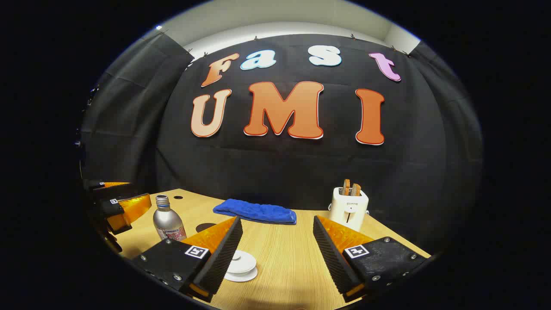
Q: What's the depth to the spot at pixel column 239, row 193? In centimetres, please. Leave out the unit.
A: 66.8
Q: Depth estimate for the spot at pixel column 288, row 166, please. In centimetres, please. Leave out the unit.
A: 62.1
Q: Which would the camera see as farther away: the spot at pixel column 335, row 106 or the spot at pixel column 208, row 224?
A: spot at pixel column 335, row 106
Q: Distance from camera to the spot at pixel column 191, row 163: does it exceed 200 cm?
A: No.
Q: Calculate the distance from the spot at pixel column 335, row 106 to the spot at pixel column 172, row 207. In centimetres, please. Leave out the unit.
A: 91.2
Q: distance camera the spot at pixel column 172, row 207
In centimetres, please. Leave out the unit.
A: 46.3
Q: Depth reading at the spot at pixel column 337, row 198? In centimetres, please. Leave out the unit.
A: 40.8
Q: How far does the spot at pixel column 239, row 193 sit from the spot at pixel column 208, row 224? In centimetres, please. Leave out the unit.
A: 27.6
